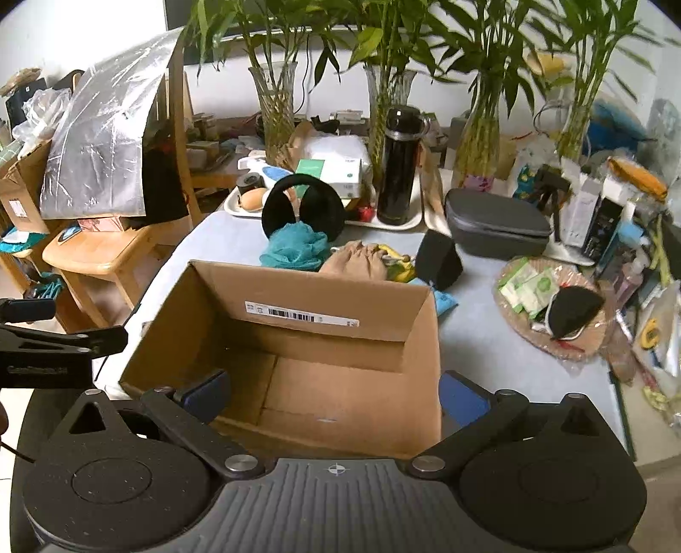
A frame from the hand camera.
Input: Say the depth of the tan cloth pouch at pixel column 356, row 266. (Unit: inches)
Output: ~17.5 in
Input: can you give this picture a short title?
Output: empty box on a cluttered table
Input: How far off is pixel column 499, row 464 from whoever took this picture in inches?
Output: ~2.1 in
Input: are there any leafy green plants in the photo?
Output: yes, there are leafy green plants standing along the back of the table.
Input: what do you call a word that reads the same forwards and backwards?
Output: a palindrome
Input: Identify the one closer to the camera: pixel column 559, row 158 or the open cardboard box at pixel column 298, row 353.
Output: the open cardboard box at pixel column 298, row 353
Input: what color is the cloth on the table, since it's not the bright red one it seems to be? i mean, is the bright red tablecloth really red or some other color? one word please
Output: grey
